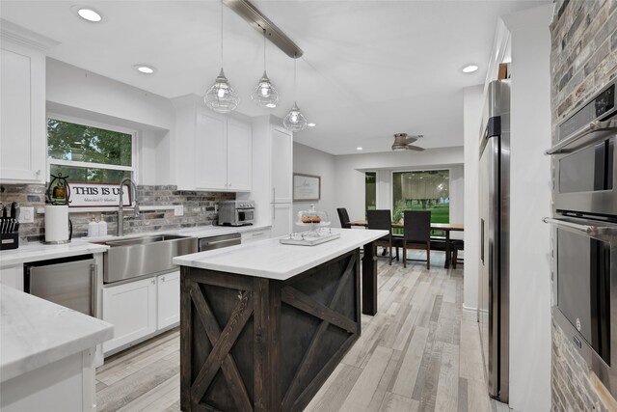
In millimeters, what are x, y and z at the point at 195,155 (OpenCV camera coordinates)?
(-1303, -577, 3604)

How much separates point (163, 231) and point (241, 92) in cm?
179

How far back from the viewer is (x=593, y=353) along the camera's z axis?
1.15m

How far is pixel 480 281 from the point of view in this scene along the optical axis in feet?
8.56

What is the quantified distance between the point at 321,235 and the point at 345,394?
3.61 feet

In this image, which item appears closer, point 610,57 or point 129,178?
point 610,57

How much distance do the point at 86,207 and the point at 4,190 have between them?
25.6 inches

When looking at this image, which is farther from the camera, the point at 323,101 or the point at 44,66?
the point at 323,101

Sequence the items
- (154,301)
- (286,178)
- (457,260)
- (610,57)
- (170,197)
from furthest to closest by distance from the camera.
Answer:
(457,260) > (286,178) > (170,197) > (154,301) > (610,57)

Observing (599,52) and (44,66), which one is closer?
(599,52)

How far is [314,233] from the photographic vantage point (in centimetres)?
263

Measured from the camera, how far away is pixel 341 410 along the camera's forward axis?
186cm

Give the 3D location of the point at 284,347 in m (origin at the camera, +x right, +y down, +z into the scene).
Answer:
(-0.13, 0.80, 1.76)

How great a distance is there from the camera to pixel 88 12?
1.99 meters

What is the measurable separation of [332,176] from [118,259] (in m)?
6.02

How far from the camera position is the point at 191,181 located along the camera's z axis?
363 centimetres

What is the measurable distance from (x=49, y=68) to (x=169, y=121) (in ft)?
3.87

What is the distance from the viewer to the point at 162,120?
11.8 feet

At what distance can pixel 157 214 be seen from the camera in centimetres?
357

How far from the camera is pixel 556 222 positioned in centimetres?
139

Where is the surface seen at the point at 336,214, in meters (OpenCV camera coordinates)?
(0.73, 0.22, 8.01)

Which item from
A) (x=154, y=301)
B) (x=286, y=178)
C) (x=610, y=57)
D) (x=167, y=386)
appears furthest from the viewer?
(x=286, y=178)

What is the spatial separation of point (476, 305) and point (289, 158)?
3165 millimetres
